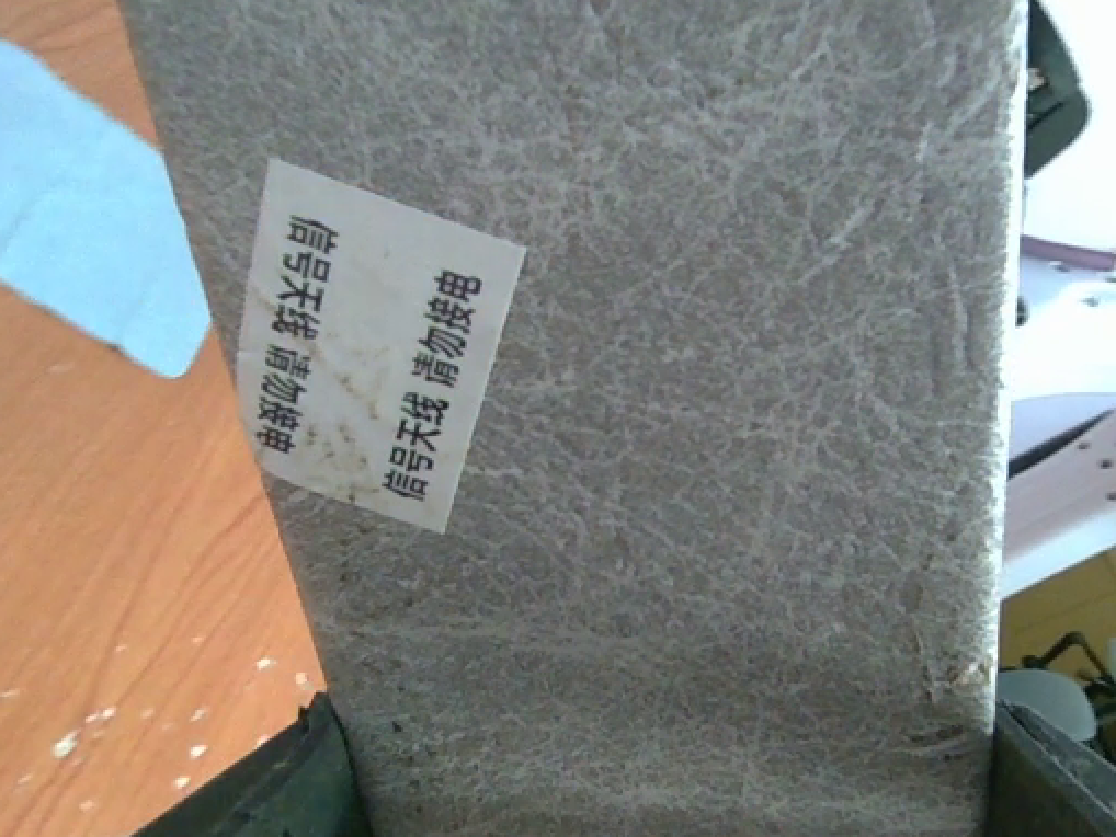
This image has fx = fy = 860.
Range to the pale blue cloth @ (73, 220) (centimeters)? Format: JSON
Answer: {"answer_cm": 38.3}
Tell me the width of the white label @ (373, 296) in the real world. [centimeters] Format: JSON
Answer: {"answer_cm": 2.0}
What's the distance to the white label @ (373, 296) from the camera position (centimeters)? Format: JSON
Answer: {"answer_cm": 6.8}
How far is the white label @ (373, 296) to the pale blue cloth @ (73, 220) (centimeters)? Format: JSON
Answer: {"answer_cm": 40.7}
